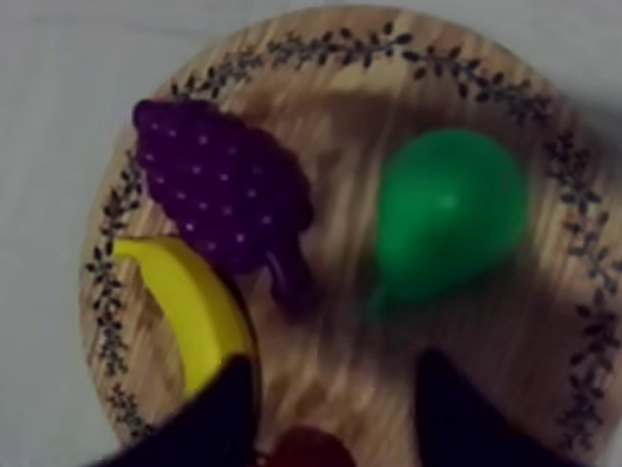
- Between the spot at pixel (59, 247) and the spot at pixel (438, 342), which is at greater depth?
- the spot at pixel (59, 247)
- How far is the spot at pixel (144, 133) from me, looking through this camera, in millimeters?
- 286mm
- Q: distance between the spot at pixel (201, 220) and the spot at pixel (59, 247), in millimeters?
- 152mm
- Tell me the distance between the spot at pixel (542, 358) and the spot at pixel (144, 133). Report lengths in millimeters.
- 224mm
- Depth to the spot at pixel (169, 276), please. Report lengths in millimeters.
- 291mm
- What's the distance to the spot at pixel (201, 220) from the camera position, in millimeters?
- 265mm
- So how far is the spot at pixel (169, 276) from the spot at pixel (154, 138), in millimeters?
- 70mm
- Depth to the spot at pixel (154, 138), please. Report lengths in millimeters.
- 281mm
